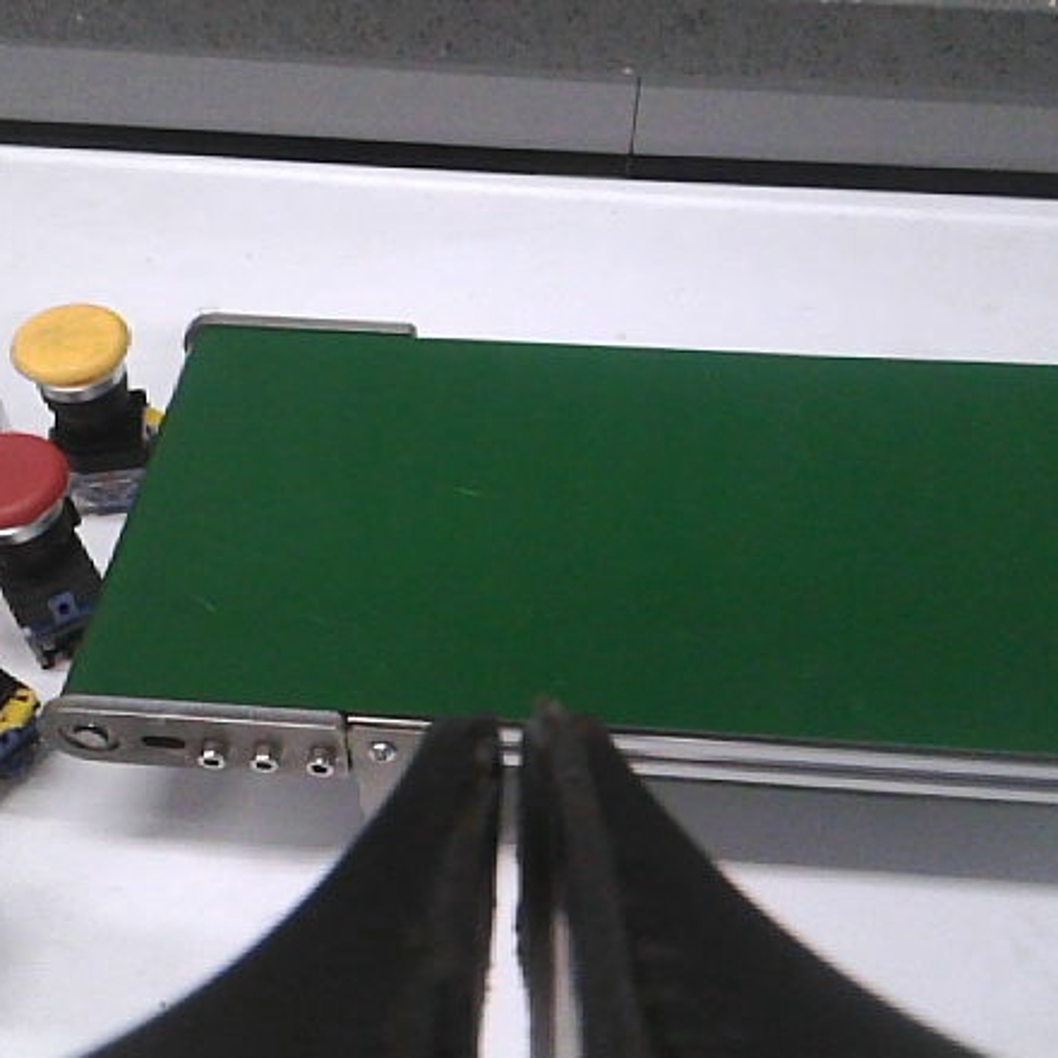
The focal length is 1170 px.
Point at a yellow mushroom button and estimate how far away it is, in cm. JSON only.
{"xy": [70, 346], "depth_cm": 38.8}
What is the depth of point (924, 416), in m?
0.38
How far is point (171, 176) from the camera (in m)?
0.57
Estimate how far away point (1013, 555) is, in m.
0.34
